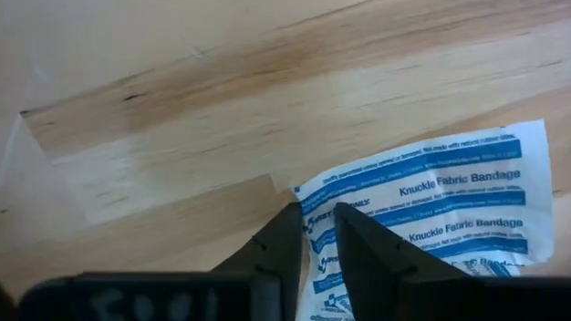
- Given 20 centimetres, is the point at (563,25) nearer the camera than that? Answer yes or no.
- Yes
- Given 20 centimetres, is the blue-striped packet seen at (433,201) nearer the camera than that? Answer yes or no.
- Yes
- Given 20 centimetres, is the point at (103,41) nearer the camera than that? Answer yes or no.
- Yes
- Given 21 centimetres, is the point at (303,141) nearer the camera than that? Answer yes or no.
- Yes
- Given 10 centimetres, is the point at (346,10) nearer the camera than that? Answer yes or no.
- Yes
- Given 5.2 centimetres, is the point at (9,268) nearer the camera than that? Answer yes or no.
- No
